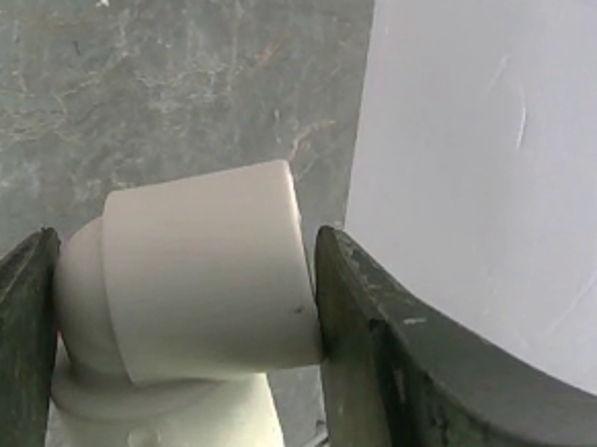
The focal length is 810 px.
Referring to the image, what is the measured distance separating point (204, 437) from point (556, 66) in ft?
2.672

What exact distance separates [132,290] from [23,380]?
0.075 ft

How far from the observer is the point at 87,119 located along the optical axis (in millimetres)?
426

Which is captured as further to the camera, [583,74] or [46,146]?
[583,74]

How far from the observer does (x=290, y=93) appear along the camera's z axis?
27.29 inches

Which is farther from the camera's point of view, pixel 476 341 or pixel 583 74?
pixel 583 74

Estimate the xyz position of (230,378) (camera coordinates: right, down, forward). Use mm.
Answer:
(-11, 25, 132)

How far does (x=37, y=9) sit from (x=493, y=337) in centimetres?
65.4

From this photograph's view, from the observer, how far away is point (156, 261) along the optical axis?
4.82 inches

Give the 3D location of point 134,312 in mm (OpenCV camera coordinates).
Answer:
(-25, 13, 122)

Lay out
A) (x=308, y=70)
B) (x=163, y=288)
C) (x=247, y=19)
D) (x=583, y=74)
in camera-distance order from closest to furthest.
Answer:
1. (x=163, y=288)
2. (x=247, y=19)
3. (x=308, y=70)
4. (x=583, y=74)

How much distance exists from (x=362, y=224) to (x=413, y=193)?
0.067 metres

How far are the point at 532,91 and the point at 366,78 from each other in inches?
7.06

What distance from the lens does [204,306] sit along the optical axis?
0.122 m

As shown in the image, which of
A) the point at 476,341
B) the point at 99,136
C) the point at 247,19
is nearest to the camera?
the point at 476,341

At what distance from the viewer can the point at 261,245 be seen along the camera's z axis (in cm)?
12.3

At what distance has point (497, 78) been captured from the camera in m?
0.887

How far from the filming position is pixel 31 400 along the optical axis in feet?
0.365

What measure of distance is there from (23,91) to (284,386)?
48.3 cm

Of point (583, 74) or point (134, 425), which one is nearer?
point (134, 425)

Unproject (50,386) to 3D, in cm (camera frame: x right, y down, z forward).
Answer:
(-4.0, 2.6, 13.0)

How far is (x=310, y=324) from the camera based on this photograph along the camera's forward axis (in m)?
0.126

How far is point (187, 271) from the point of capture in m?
0.122
